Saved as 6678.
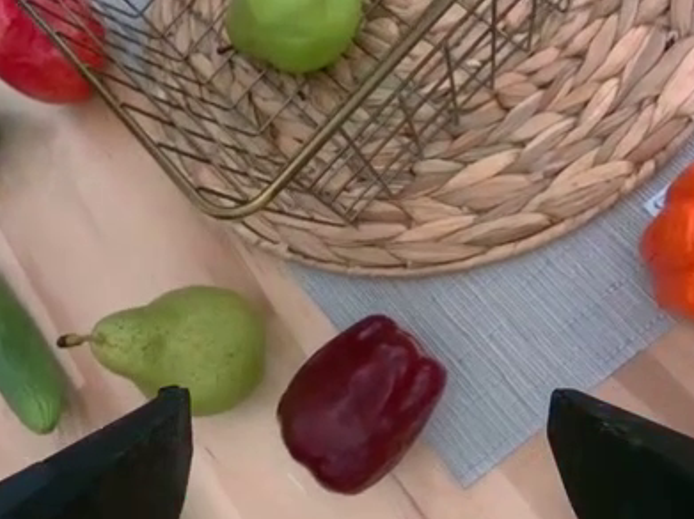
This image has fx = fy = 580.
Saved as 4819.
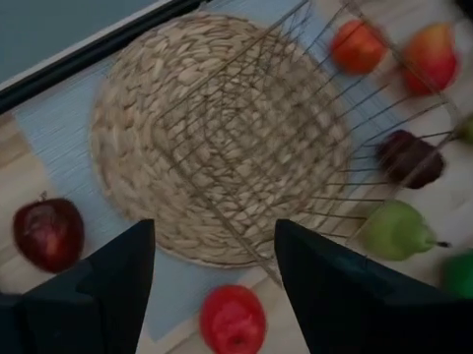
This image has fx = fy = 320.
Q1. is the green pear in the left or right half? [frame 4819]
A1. right

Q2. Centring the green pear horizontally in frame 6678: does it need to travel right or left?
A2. right

